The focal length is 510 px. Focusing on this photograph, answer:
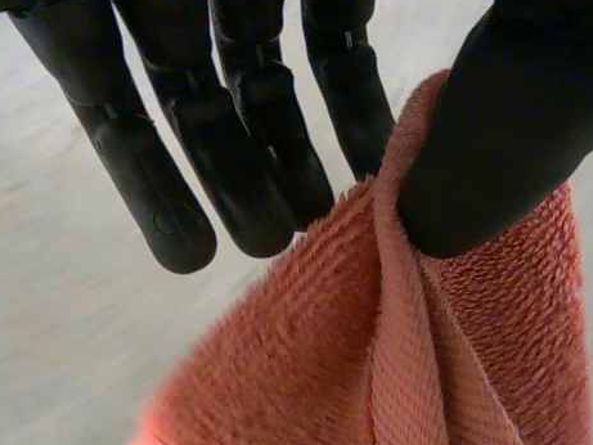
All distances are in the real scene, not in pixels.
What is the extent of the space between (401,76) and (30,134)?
1.560 ft

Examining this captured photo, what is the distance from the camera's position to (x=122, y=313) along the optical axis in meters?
0.55

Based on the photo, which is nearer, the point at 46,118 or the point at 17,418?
the point at 17,418

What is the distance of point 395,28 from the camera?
0.71 meters

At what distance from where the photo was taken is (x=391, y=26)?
0.72 m

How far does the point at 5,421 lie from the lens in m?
0.51

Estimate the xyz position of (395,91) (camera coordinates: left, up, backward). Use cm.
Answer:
(-13.2, 17.2, -67.5)

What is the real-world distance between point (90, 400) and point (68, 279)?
0.14 meters

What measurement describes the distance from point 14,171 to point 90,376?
264mm

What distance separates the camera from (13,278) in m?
0.56

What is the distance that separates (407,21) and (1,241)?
1.940ft

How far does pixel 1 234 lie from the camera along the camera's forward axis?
582 millimetres

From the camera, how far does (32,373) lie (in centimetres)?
52.5

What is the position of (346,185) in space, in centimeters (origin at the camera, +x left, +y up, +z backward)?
(-6.2, 4.4, -62.4)

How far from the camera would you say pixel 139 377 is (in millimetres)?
527

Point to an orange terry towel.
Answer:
(421, 421)
